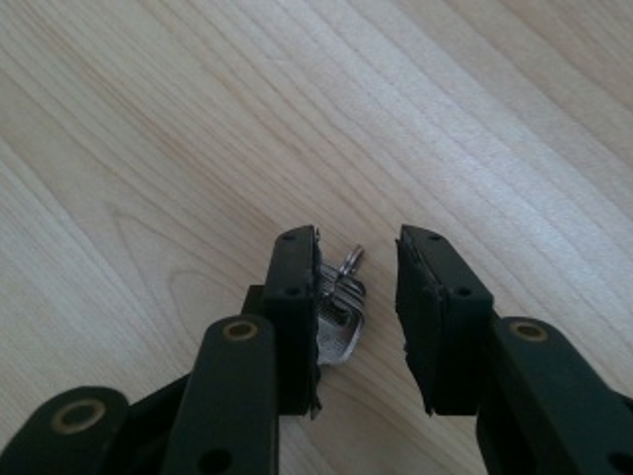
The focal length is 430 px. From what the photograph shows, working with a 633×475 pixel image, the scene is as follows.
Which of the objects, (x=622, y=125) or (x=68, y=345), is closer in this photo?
(x=622, y=125)

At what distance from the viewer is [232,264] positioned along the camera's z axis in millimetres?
141

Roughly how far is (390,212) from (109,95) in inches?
3.97

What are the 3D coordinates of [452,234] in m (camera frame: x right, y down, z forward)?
(0.042, -0.001, 0.132)

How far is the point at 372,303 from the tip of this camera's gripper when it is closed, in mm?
29

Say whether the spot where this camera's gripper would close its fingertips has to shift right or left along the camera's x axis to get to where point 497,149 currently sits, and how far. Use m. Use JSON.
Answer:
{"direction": "right", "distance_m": 0.045}

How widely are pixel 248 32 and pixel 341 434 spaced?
0.133 m

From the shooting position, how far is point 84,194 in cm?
14.6

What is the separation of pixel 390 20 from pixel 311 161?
4.9cm

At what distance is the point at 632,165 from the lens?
125 mm

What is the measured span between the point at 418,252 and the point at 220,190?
0.075 meters

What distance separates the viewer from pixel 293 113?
13.6 cm

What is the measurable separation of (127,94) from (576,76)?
0.141 metres

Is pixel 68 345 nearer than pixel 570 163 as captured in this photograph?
No

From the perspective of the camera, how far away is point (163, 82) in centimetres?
14.1

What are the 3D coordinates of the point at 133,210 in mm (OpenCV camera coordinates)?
(-61, -9, 144)

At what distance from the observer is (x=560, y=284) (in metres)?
0.129

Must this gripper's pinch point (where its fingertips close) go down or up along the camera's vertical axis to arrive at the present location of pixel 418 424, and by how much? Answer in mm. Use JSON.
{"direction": "down", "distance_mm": 53}

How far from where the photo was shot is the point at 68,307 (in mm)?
149

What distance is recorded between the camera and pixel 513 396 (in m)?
0.062

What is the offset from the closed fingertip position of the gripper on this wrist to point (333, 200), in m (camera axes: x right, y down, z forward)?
(-0.005, -0.018, 0.024)

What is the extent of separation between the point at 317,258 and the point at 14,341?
4.82 inches

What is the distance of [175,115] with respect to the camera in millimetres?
141

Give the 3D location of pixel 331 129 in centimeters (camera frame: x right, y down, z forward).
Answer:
(0.5, -3.4, 13.5)
